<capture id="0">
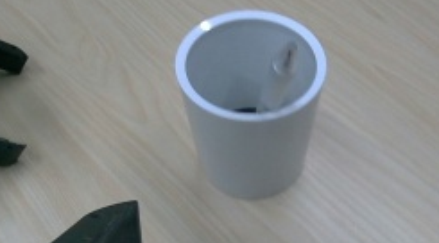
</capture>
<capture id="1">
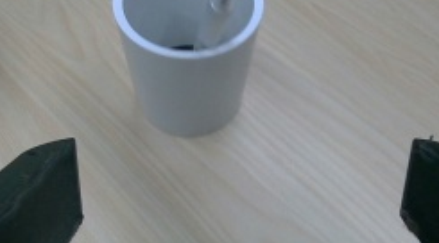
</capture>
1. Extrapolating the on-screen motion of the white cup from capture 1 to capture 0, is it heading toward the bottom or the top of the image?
the bottom
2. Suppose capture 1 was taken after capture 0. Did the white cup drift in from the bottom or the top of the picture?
the bottom
